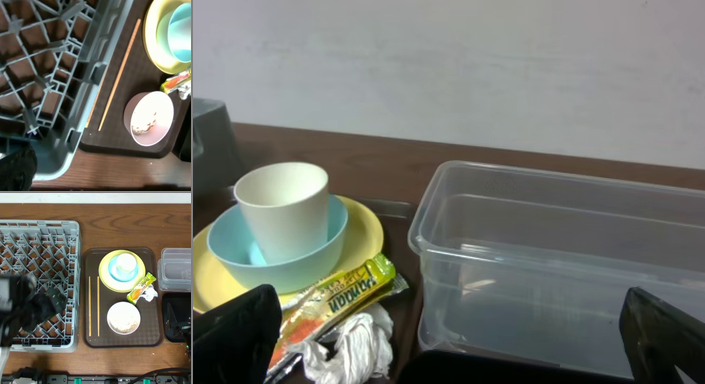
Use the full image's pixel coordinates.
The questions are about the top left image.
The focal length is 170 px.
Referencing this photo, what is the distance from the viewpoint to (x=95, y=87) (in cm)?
22.7

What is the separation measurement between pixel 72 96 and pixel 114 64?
4.39 inches

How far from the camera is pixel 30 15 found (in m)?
0.27

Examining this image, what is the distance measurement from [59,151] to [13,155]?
175 millimetres

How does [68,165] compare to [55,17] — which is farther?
[55,17]

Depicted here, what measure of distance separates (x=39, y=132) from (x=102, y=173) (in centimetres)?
18.2

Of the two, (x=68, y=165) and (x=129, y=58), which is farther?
(x=129, y=58)

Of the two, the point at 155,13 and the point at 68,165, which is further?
the point at 155,13

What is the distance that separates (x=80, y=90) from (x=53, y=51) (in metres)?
0.07

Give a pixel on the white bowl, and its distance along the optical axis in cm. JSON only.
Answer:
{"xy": [164, 106], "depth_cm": 38.0}

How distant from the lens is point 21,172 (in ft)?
0.30

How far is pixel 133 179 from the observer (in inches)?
16.95

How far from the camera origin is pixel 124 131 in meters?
0.39

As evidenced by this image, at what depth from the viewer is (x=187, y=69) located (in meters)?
0.39

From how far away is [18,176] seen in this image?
0.09 m

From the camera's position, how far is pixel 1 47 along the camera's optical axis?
0.26m

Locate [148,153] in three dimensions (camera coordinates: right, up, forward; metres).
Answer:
(0.139, -0.150, 0.435)

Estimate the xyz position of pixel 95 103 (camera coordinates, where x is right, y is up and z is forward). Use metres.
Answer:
(0.002, -0.015, 0.341)
